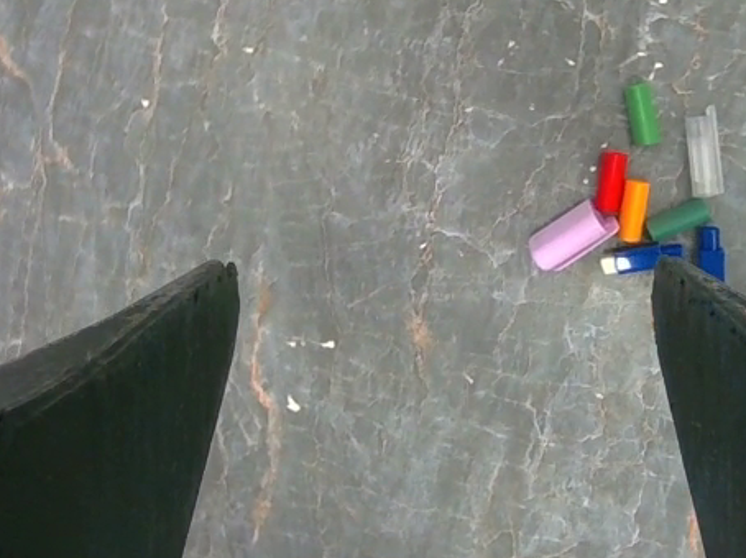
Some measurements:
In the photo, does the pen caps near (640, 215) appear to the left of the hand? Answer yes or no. no
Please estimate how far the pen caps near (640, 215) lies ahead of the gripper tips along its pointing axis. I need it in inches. 5.2 in ahead.
